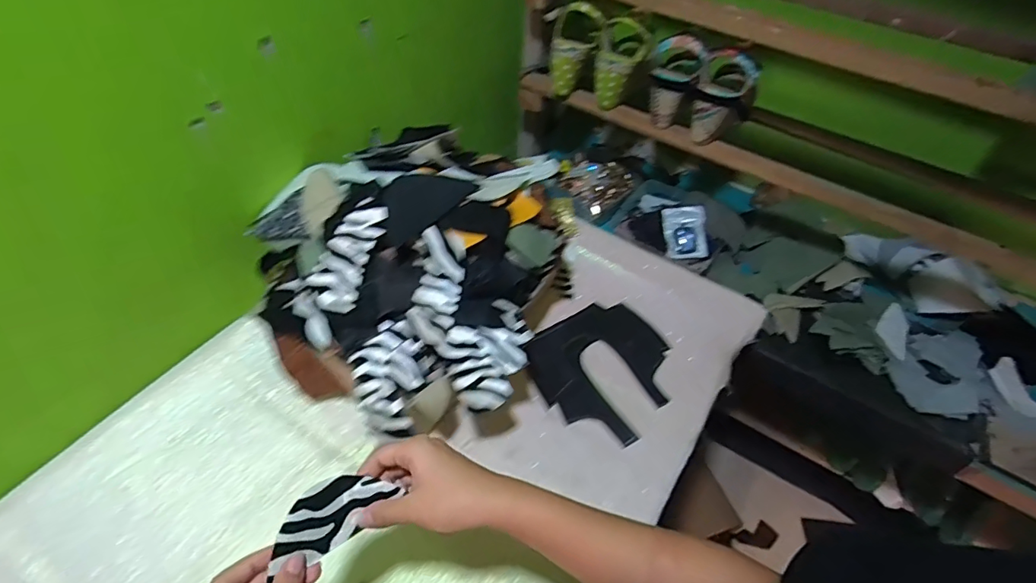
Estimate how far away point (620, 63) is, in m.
0.802
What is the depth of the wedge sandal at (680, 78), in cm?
81.1
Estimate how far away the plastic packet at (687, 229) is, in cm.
94.9
